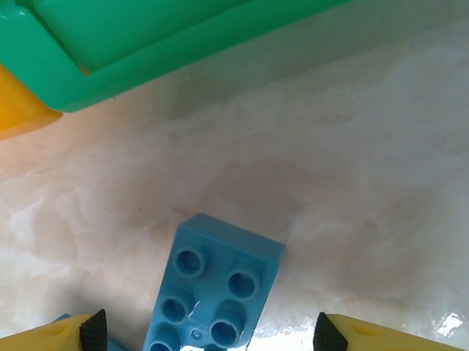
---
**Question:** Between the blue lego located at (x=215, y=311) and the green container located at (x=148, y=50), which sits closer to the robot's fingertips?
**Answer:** blue lego

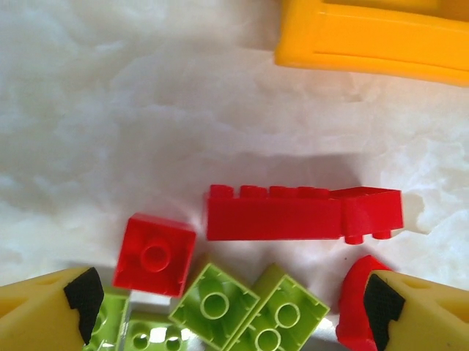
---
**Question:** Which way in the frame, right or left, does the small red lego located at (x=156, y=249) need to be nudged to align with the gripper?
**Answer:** right

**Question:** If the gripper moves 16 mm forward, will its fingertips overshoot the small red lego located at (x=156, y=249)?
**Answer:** Nope

